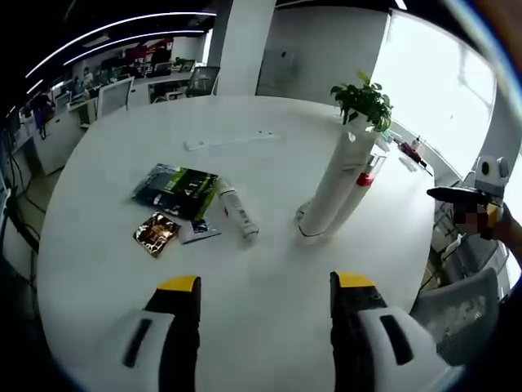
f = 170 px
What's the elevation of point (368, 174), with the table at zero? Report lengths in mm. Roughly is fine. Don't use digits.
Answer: One hundred thirty-two millimetres
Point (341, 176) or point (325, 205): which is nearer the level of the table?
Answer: Point (325, 205)
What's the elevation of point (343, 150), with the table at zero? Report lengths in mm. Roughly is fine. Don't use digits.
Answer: One hundred sixty-four millimetres
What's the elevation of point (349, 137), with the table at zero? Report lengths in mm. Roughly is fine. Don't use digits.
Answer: One hundred seventy-seven millimetres
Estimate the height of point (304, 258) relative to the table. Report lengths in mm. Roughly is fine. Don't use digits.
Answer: Zero millimetres
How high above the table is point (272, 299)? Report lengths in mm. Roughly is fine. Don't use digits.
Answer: Zero millimetres
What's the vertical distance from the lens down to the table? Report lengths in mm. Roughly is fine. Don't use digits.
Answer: Two hundred eighteen millimetres
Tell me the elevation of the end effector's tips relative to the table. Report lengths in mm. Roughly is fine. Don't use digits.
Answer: Ninety-seven millimetres
